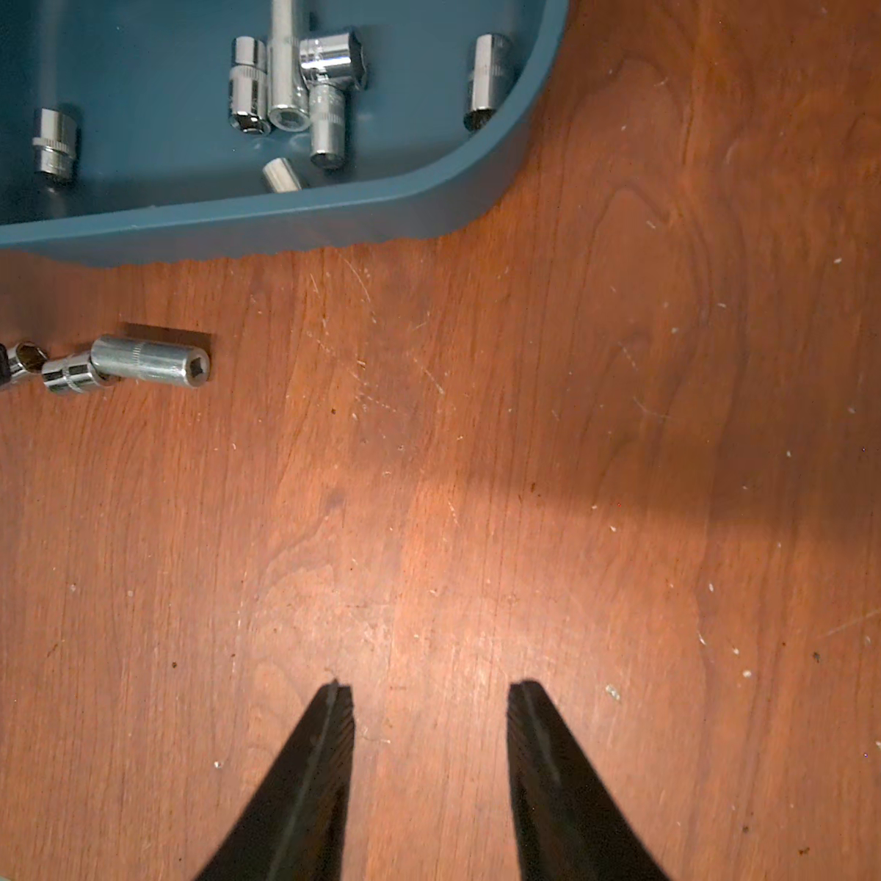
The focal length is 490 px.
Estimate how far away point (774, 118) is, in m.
0.172
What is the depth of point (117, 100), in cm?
22.2
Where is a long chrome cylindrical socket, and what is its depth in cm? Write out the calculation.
Position in the image: (131, 359)
Edge pixels: (89, 353), (209, 369)
Apparent size = √((209 − 89)² + (369 − 353)²) = 121 px
True size ≈ 5.1 cm
Distance = focal length × true size / apparent size = 490 × 5.1 / 121 = 20.7 cm
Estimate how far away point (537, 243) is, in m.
0.188
